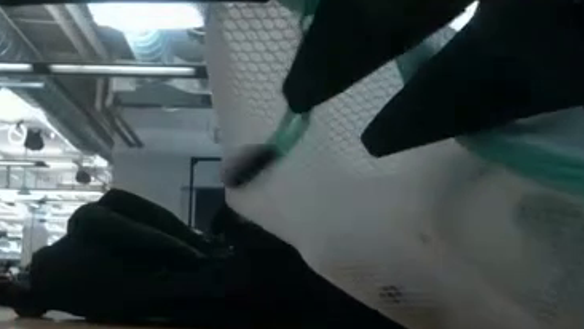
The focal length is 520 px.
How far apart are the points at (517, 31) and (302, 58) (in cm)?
7.1
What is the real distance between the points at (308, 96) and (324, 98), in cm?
0.5
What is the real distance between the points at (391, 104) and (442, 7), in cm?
6.6
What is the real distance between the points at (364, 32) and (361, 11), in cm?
0.6
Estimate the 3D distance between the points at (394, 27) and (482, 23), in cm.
6.6
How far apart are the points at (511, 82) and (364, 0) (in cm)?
6.0
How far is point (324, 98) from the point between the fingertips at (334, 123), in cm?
2.4
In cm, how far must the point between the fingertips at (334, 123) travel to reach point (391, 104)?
2.5
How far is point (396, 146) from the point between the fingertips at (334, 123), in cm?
2.5
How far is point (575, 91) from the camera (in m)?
0.159
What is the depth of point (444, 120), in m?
0.174
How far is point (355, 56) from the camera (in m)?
0.139
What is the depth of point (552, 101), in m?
0.163
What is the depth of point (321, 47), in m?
0.151
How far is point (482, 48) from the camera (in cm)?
17.3
